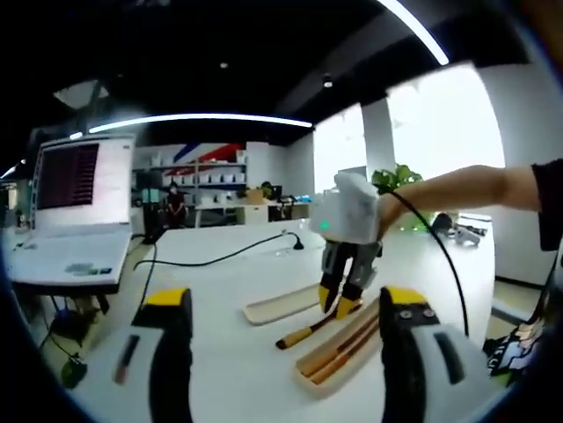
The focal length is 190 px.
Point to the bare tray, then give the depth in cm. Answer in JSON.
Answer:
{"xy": [279, 307], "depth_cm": 28.5}

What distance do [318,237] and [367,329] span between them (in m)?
0.56

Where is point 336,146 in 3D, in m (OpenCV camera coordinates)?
(1.002, -1.277, 3.525)

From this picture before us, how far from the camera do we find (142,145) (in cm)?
346.8

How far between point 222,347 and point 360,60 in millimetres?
2900

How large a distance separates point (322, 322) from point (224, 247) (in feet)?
1.61

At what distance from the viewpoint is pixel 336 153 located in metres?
3.53

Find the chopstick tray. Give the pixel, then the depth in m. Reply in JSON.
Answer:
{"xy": [346, 348], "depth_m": 0.175}

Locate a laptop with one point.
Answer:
(78, 211)

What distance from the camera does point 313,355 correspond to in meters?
0.17

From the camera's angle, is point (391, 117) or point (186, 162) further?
point (186, 162)

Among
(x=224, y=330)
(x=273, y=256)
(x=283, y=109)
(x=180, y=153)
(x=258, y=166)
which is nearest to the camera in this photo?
(x=224, y=330)

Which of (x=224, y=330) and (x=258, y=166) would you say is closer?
(x=224, y=330)

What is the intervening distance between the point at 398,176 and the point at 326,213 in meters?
0.95

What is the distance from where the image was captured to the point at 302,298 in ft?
1.03

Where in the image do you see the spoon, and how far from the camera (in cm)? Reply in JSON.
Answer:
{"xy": [303, 335], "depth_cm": 21.0}

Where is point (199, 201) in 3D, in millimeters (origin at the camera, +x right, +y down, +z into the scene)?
(-2177, -202, 4207)

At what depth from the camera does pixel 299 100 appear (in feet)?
10.11

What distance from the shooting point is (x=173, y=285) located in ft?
1.07

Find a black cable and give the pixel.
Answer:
[220, 259]

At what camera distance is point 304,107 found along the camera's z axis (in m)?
3.37

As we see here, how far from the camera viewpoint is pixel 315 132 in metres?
4.08
